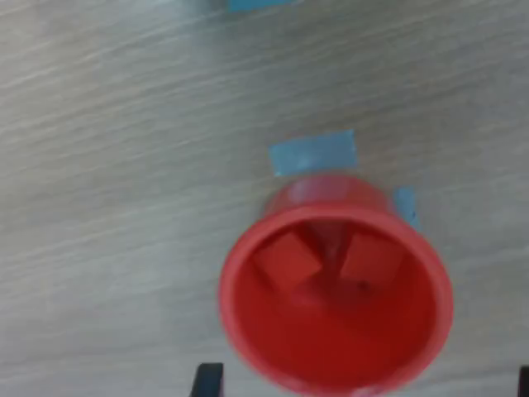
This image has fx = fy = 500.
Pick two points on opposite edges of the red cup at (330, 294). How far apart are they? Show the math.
Real size ≈ 9.5 cm
Edges: (262, 218), (408, 381)
Apparent size = √((408 − 262)² + (381 − 218)²) = 219 px
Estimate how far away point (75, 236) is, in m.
0.296
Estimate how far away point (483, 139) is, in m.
0.248
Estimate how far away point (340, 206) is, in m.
0.195
